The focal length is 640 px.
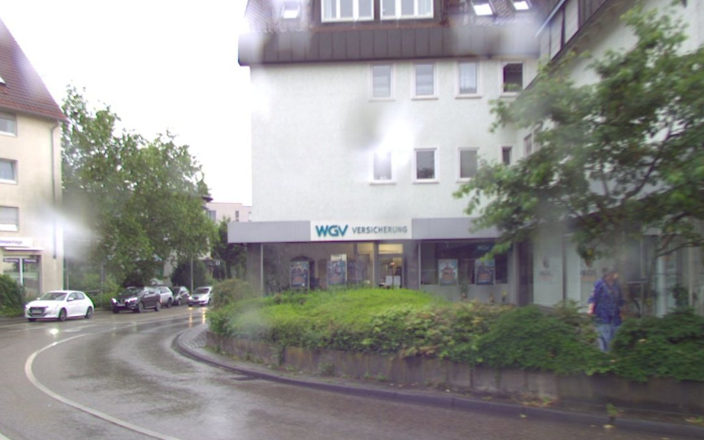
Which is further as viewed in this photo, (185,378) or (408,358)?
(185,378)

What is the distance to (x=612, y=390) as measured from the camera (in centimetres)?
748

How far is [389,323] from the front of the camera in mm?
10185

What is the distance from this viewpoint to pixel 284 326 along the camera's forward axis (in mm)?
12282

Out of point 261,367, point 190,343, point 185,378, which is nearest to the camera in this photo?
point 185,378

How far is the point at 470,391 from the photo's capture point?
865 centimetres

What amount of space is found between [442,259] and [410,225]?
5877 mm

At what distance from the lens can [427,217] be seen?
21781 millimetres

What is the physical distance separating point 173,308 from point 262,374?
1672 inches

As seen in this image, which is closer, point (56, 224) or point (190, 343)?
point (190, 343)

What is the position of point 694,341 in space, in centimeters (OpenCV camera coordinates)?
(377, 131, 720)

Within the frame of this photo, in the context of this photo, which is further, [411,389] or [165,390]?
[165,390]

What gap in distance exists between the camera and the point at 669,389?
7.09 metres

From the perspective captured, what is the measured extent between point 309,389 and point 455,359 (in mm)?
2824

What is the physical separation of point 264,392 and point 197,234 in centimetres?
4105

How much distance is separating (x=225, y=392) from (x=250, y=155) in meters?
9.63

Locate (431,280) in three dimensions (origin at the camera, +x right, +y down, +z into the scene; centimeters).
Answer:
(294, 220, 2391)

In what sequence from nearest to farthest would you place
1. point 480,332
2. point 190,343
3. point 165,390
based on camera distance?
point 480,332
point 165,390
point 190,343

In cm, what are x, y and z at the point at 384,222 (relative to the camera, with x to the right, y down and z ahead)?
(106, 10, 2178)

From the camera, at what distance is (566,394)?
777 centimetres

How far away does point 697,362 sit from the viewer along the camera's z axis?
275 inches

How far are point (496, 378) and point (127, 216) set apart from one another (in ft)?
145

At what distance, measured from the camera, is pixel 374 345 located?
10.1m
